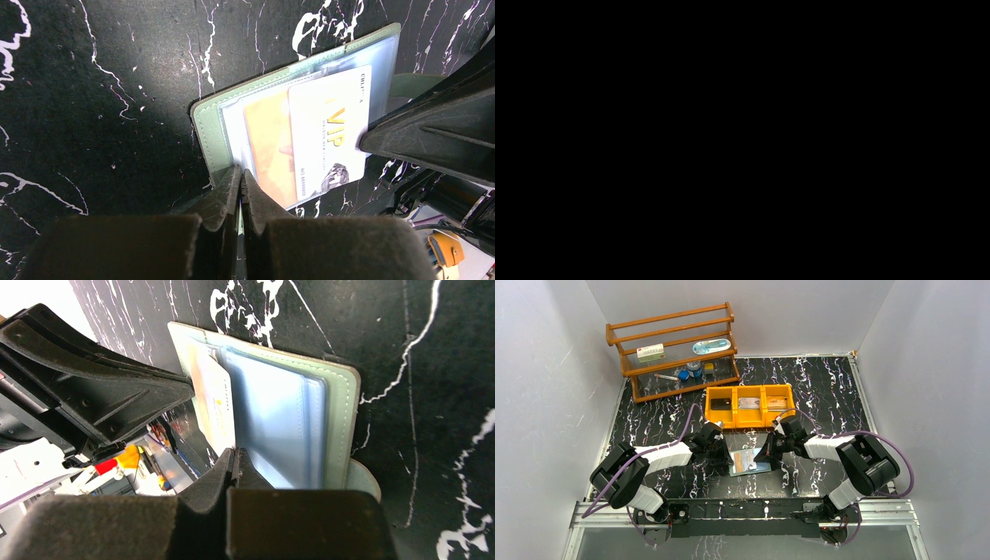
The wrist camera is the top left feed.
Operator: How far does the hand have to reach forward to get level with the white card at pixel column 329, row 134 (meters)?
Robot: Estimated 0.025m.
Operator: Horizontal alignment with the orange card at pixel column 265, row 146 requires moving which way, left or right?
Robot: Right, I think.
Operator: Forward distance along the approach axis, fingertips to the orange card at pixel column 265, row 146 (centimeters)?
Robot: The orange card at pixel column 265, row 146 is 1.0cm ahead.
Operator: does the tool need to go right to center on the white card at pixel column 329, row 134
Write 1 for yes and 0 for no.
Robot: 1
